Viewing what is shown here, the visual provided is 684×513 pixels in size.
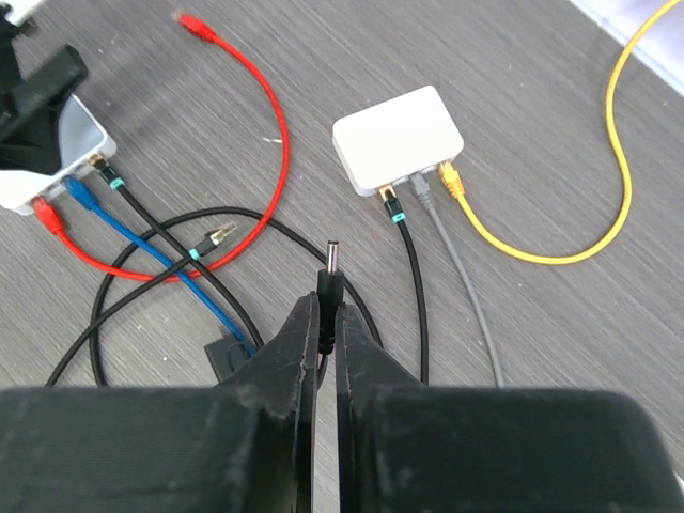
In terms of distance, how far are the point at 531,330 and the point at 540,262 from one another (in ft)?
0.203

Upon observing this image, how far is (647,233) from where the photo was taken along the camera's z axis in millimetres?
432

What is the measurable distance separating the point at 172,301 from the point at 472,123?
0.320 meters

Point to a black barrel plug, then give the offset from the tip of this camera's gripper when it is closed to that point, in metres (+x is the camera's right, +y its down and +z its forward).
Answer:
[331, 260], offset (0.001, -0.016, -0.009)

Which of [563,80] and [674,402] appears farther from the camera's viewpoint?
[563,80]

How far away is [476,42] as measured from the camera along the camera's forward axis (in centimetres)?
46.1

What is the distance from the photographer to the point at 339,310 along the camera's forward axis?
0.131m

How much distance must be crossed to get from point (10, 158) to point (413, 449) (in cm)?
38.3

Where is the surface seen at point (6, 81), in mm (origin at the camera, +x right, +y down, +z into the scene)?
(-209, -109, 285)

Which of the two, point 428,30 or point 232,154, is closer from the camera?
point 232,154

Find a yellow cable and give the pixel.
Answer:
(621, 160)

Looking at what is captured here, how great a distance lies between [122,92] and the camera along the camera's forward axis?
42.6 centimetres

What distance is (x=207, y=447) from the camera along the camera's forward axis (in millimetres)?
32

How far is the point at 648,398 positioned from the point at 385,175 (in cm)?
30.0

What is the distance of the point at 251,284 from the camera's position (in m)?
0.398

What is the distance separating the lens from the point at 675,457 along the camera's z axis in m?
0.392

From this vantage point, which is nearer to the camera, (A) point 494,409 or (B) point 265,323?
(A) point 494,409

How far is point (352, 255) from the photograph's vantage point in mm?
409

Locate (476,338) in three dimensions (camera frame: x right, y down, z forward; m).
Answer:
(0.117, 0.071, 0.402)

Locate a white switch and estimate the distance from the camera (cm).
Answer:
(399,138), 40.7 cm
